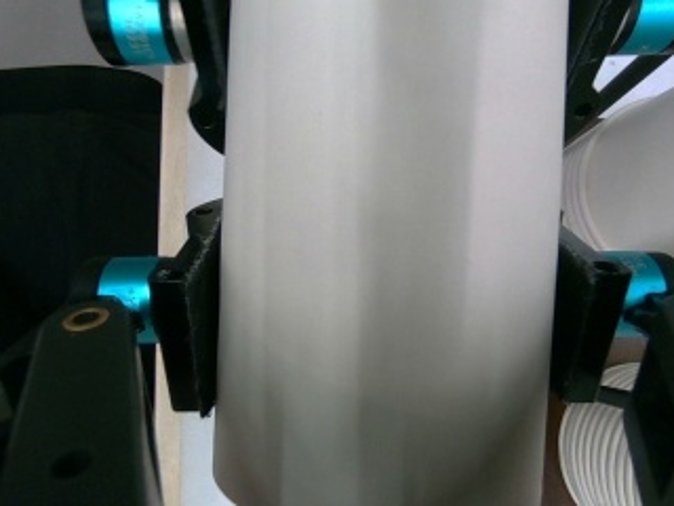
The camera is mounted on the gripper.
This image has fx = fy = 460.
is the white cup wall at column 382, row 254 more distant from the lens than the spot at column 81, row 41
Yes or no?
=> No.
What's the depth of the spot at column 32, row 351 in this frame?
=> 2.6 inches.
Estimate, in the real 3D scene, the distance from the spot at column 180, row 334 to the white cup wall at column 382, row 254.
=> 1.4 inches.
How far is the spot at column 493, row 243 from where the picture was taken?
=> 2.7 inches.
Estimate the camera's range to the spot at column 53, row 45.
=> 35.7 inches.
